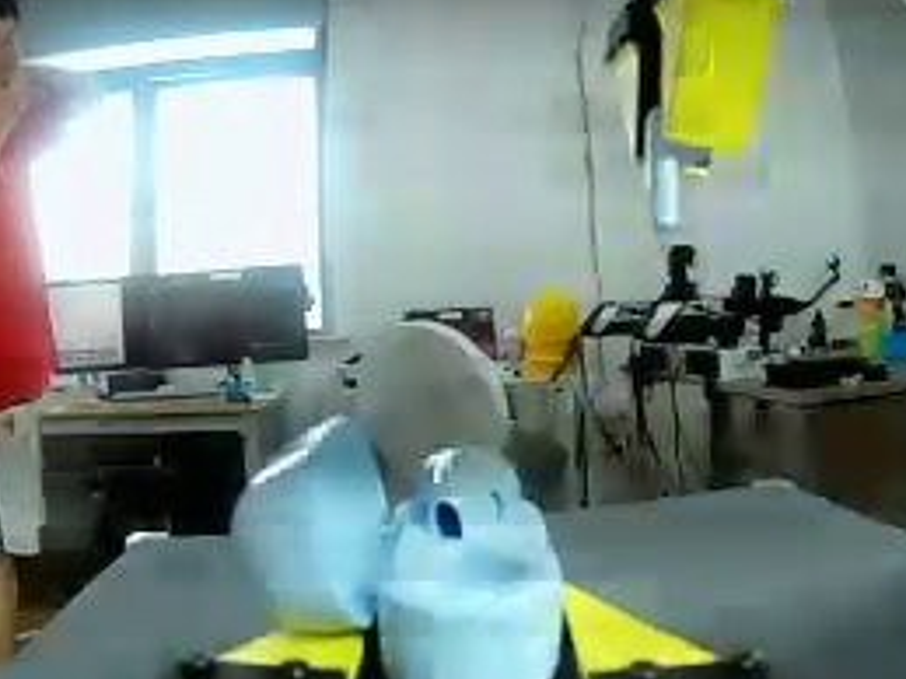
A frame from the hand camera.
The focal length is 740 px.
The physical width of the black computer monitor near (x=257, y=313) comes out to 0.307 meters.
